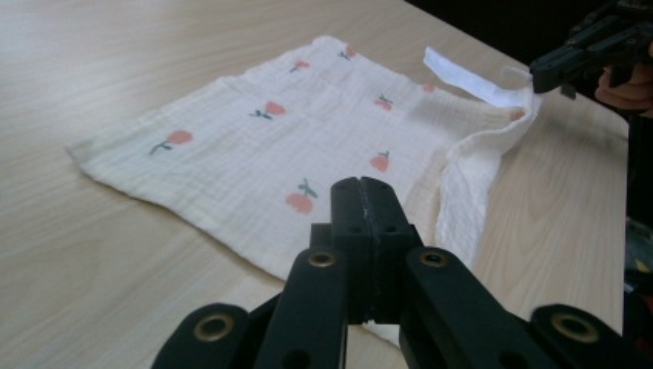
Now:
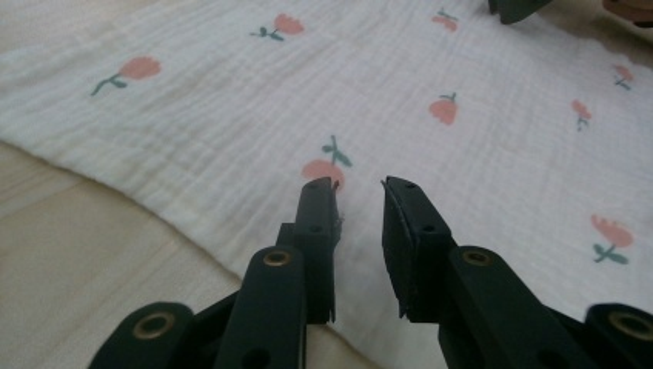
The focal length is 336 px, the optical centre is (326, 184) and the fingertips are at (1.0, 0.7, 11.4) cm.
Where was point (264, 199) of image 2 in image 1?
[261, 216]
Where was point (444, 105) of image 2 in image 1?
[380, 159]
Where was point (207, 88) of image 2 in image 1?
[222, 149]
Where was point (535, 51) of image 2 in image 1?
[448, 124]
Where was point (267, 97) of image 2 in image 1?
[261, 155]
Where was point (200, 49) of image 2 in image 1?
[217, 125]
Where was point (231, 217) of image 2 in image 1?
[241, 226]
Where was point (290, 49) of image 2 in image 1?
[276, 125]
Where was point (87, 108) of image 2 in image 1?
[147, 162]
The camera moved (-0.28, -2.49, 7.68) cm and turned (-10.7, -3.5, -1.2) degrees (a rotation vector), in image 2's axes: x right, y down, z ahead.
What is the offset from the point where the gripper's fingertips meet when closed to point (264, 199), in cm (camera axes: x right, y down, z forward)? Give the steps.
Match in image 1: (261, 216)
Lens distortion: small
Corrected for the turn = (261, 216) rotated by (10.7, 3.5, 1.2) degrees = (282, 152)
Parallax in y = 152 - 199 = -47 px
Pixels from centre = 152 - 184 = -32 px
Depth = (focal length * move down - pixels from centre * move ahead) / parallax = (336 * (-2.49) - (-32) * 7.68) / (-47) = (-836.64 - (-245.76)) / (-47) = -590.88 / (-47) = 12.6 cm
Right of the camera = (x - centre x) * depth / focal length = (264 - 326) * 12.6 / 336 = -2.3 cm
Down from the camera = (y - centre y) * depth / focal length = (199 - 184) * 12.6 / 336 = 0.6 cm
Offset = (right, down, depth) - fingertips = (-2.3, 0.6, 12.6) - (1.0, 0.7, 11.4) = (-3.3, -0.1, 1.2) cm
If I closed now, would that point be between the fingertips? maybe
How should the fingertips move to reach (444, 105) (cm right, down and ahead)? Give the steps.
Match in image 1: (380, 159)
Lens distortion: small
Corrected for the turn = (380, 159) rotated by (10.7, 3.5, 1.2) degrees = (405, 95)
Parallax in x = 405 - 444 = -39 px
Pixels from centre = 405 - 326 = 79 px
Depth = (focal length * move right - pixels from centre * move ahead) / parallax = (336 * (-0.28) - 79 * 7.68) / (-39) = (-94.08 - 606.72) / (-39) = -700.8 / (-39) = 18.0 cm
Right of the camera = (x - centre x) * depth / focal length = (444 - 326) * 18.0 / 336 = 6.3 cm
Down from the camera = (y - centre y) * depth / focal length = (105 - 184) * 18.0 / 336 = -4.2 cm
Offset = (right, down, depth) - fingertips = (6.3, -4.2, 18.0) - (1.0, 0.7, 11.4) = (5.3, -4.9, 6.6) cm
If I closed now, would that point be between the fingertips? no
